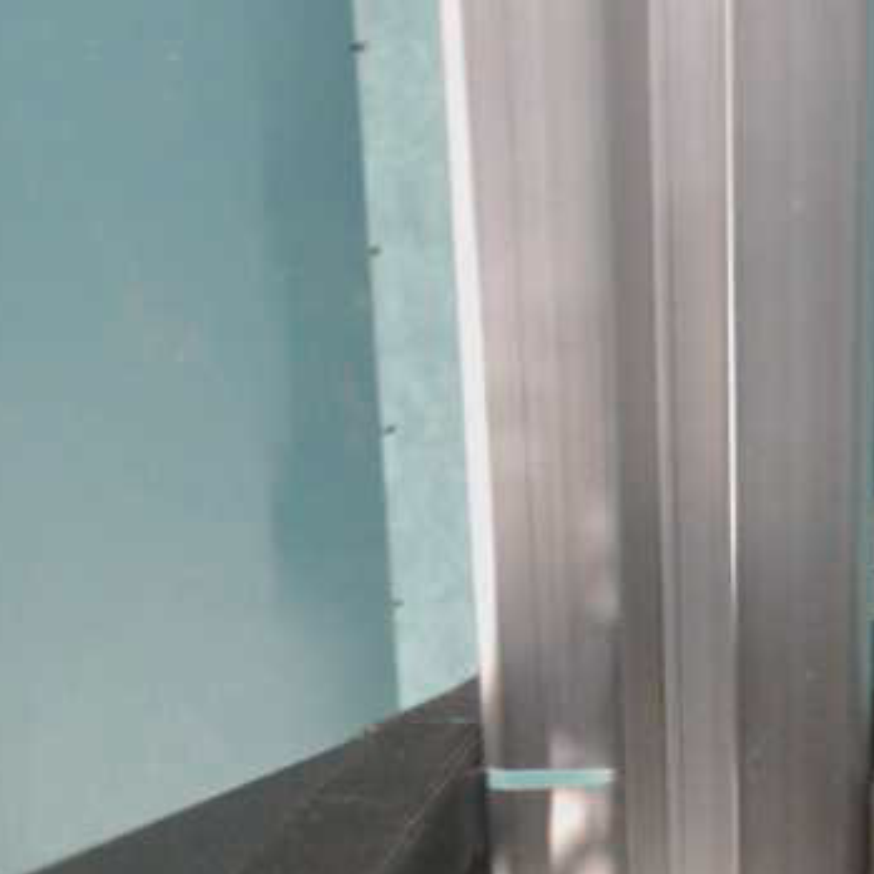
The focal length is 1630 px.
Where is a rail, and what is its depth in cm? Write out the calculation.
Pixel: (666, 302)
Edge pixels: (478, 586), (867, 586)
Apparent span = 867 - 478 = 389 px
True span ≈ 2.8 cm
Distance from the camera = focal length × true span / apparent span = 1630 × 2.8 / 389 = 11.7 cm
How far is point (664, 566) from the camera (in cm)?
11.9
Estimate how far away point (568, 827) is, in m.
0.12
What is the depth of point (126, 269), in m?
0.18
